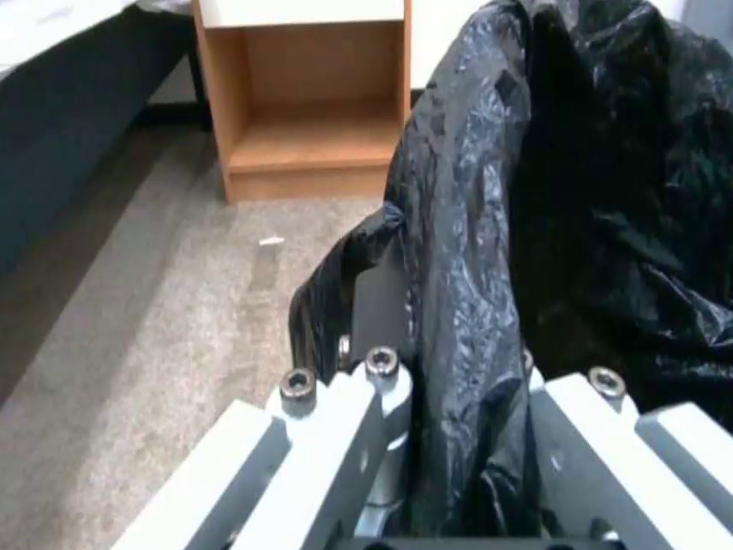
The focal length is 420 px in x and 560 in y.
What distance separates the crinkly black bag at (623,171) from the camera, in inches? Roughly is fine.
Approximately 7 in.
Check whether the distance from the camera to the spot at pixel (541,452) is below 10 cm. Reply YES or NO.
YES
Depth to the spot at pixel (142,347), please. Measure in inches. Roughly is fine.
That's 26 in.
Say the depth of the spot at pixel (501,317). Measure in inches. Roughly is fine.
The camera is 4 in from the spot at pixel (501,317).
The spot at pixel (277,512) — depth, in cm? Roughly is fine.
7 cm from the camera.
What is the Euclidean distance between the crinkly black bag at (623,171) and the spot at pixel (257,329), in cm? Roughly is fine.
60 cm or so.
